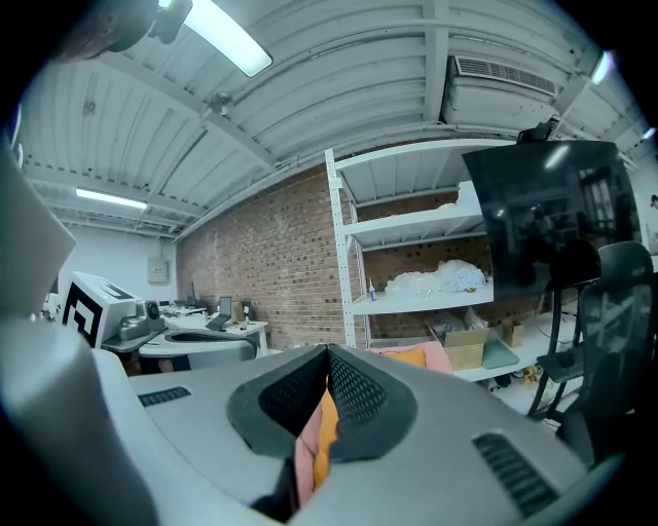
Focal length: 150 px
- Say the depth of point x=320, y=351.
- 10.0 centimetres
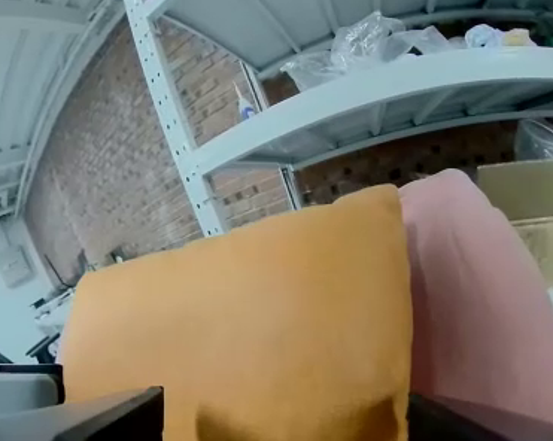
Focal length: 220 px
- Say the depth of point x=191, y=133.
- 46.2 centimetres
